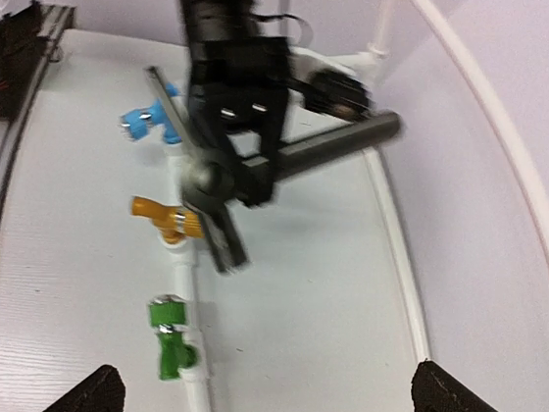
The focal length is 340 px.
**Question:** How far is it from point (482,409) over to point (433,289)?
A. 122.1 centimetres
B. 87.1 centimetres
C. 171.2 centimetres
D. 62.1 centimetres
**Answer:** D

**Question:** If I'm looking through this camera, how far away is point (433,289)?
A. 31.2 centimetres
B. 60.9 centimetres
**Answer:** B

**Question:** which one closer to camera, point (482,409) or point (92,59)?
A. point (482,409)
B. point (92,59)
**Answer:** A

